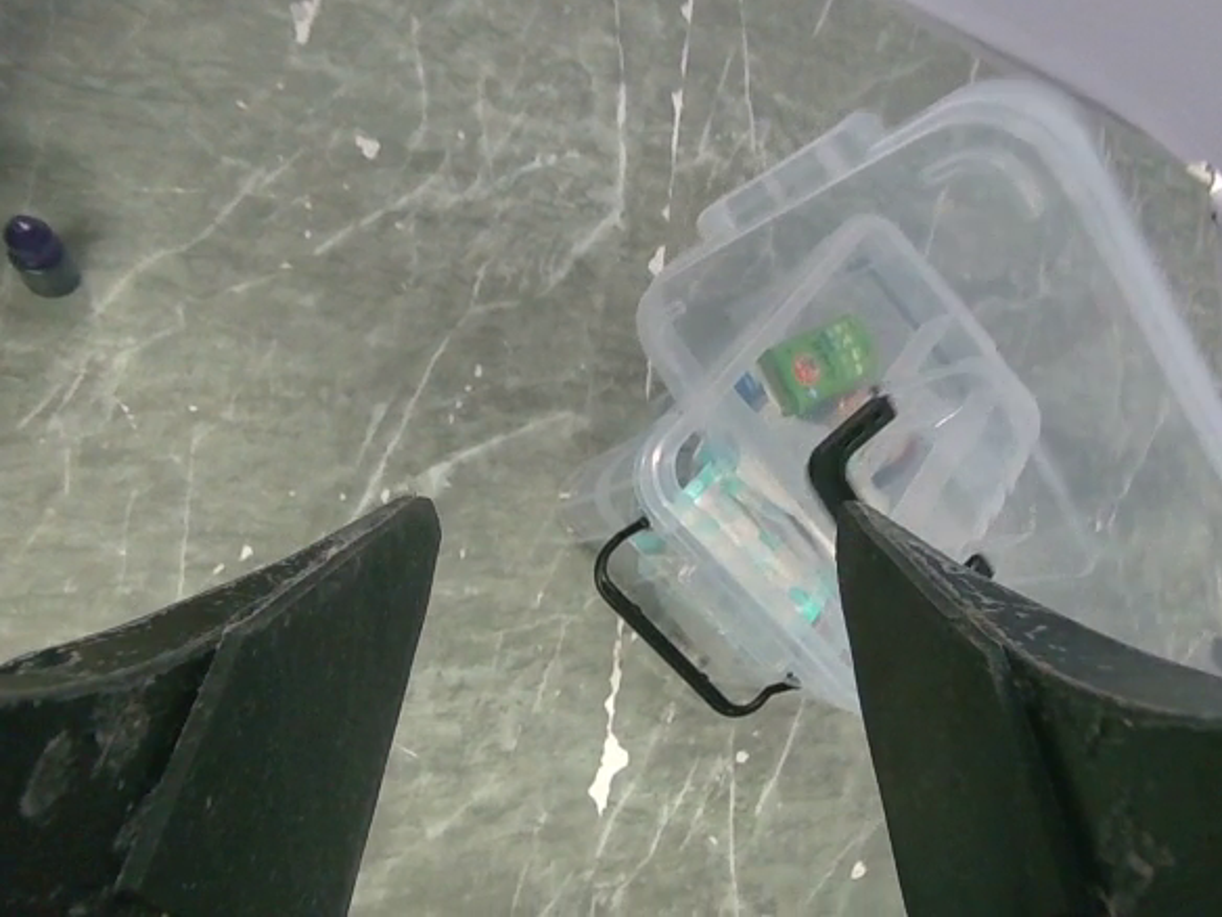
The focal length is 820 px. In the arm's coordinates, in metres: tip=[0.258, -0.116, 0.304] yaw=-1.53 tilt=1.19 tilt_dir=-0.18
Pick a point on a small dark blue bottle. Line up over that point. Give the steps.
Small dark blue bottle: at (38, 256)
Where the gripper would land: (393, 594)
Gap right in the image ≈ -0.158 m
Gap up in the image ≈ 0.128 m
Image right, in the arm's axes = (cos(yaw), sin(yaw)) = (cos(-1.53), sin(-1.53)) = (0.041, -0.999)
Image up, in the arm's axes = (-sin(yaw), cos(yaw)) = (0.999, 0.041)
Move = gap right · image right + gap up · image up = -0.158 · (0.041, -0.999) + 0.128 · (0.999, 0.041) = (0.121, 0.163) m
Target = tip + move = (0.258, -0.116) + (0.121, 0.163) = (0.379, 0.047) m
Distance to move = √(0.121² + 0.163²) = 0.203 m
Lined up already (within 0.02 m)? 0.203 ≥ 0.02, so no
